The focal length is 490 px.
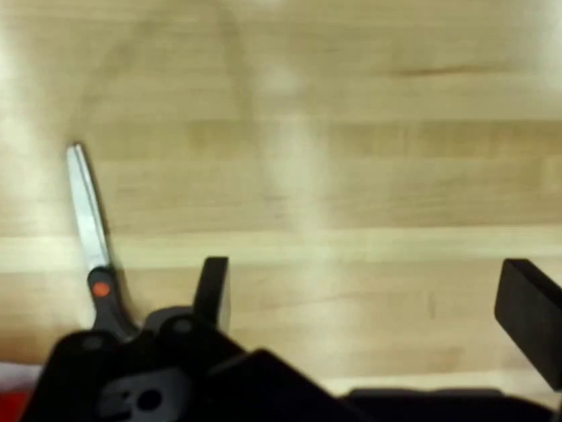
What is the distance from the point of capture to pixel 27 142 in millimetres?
309

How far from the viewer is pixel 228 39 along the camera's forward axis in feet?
0.99

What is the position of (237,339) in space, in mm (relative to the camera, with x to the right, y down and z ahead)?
(-33, 97, 371)

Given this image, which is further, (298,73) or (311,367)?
(311,367)

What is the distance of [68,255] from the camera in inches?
13.23

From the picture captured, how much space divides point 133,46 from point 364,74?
0.14 m

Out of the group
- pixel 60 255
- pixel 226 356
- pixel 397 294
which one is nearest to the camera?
pixel 226 356

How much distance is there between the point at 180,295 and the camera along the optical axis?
1.161ft

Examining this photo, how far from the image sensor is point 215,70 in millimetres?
308

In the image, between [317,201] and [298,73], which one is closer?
[298,73]

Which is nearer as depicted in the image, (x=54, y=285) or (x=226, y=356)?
(x=226, y=356)

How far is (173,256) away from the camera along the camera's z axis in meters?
0.34

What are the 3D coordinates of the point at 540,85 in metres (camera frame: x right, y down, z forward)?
(0.174, -0.084, 0.335)

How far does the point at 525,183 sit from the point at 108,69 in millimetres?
293

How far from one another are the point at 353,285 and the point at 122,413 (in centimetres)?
27.3

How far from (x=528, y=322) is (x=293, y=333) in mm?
248

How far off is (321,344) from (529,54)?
25.0cm

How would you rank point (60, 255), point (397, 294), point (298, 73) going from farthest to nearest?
1. point (397, 294)
2. point (60, 255)
3. point (298, 73)

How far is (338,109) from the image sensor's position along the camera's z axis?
32.4 centimetres

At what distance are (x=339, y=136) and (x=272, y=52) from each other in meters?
0.07

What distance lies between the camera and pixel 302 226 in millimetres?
347

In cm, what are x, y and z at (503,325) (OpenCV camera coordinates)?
(7.1, 3.7, 15.8)

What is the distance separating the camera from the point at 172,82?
0.31 metres
